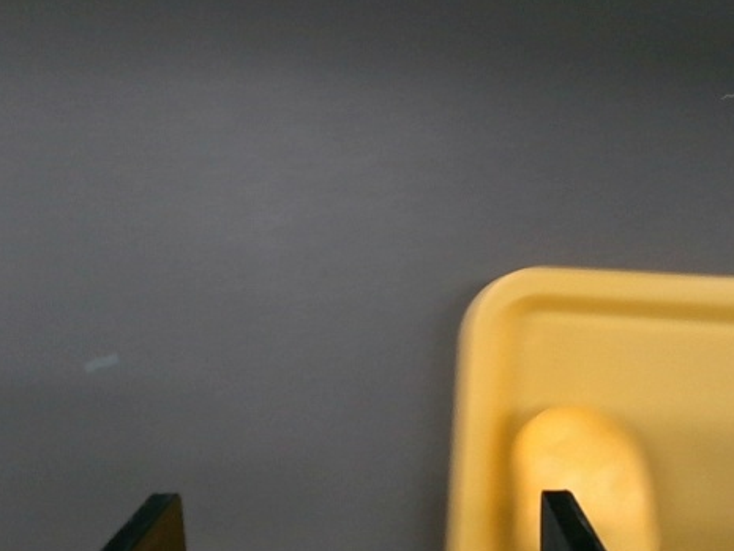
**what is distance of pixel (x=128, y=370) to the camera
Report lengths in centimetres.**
39.2 cm or so.

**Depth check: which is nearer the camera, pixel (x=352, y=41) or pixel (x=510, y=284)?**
Pixel (x=510, y=284) sits closer.

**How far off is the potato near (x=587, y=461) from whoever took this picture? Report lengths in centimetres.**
It's 29.6 cm away.

